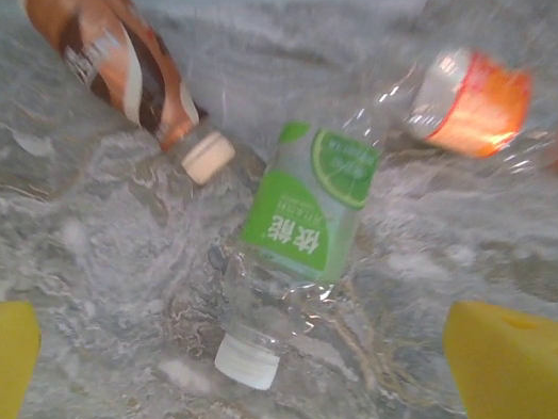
Q: Which direction, right or left, is a sideways-moving arm going if it passes over the green-labelled bottle at pixel (308, 206) before the brown bottle at pixel (118, 51)? Answer in JSON.
A: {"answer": "left"}
Q: Imagine showing someone this image flipped left-to-right; which object would they see farther right, the brown bottle at pixel (118, 51) or the green-labelled bottle at pixel (308, 206)? Answer in JSON.
A: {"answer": "the brown bottle"}
